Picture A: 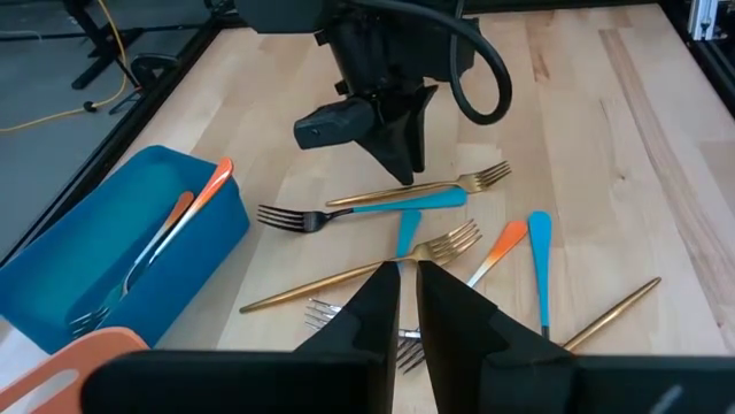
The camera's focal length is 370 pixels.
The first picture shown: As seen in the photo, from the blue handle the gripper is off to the left.
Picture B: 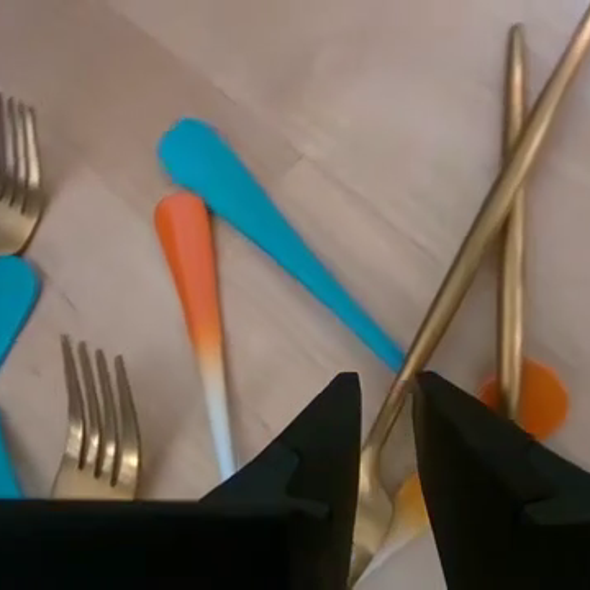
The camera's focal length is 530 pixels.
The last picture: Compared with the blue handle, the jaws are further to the right in the image.
